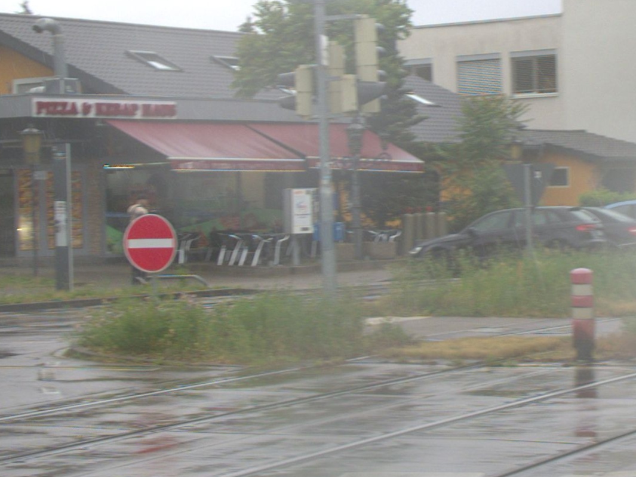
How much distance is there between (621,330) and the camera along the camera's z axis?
2207cm

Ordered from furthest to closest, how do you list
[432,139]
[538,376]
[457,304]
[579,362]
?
[432,139] > [457,304] > [579,362] > [538,376]

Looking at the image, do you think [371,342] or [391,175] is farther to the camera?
[391,175]

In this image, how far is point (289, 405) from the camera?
19527mm

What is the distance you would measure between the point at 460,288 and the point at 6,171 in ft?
108

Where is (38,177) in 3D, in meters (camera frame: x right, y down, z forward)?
(-6.64, -1.44, 48.70)

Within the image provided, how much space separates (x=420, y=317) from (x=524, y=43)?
55838mm

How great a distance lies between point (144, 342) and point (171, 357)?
1079mm

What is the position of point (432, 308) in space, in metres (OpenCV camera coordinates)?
(1.43, 0.86, 25.53)

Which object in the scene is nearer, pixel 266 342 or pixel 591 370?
pixel 591 370

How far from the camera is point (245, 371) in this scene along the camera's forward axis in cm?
1867

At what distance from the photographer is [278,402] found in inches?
769

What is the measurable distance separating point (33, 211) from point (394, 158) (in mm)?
11490

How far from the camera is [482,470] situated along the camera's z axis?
36.6 ft

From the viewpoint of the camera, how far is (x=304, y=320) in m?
19.8

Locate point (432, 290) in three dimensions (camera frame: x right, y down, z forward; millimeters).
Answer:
(1434, 650, 25654)

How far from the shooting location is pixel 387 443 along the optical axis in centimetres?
1259

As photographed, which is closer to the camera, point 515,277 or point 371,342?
point 371,342

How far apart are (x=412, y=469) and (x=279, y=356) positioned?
799 cm

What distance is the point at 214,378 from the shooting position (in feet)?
69.3

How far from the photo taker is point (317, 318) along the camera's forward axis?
2017 cm

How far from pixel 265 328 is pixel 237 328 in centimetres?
59

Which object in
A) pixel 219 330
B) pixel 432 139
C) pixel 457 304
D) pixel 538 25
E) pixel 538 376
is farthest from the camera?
pixel 538 25
